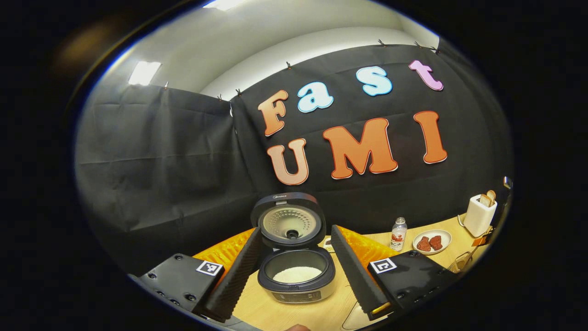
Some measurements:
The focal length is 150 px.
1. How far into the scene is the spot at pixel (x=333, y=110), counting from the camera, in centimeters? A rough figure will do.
Around 79 centimeters.
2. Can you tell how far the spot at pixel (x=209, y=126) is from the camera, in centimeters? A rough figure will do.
Around 101 centimeters.
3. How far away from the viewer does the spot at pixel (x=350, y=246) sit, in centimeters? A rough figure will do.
Around 10 centimeters.
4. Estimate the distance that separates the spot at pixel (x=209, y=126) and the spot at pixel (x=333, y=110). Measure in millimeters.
Around 942 millimeters.
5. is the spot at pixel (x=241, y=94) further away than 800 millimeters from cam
Yes.
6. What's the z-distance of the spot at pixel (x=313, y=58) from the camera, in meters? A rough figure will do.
Around 0.82 meters.
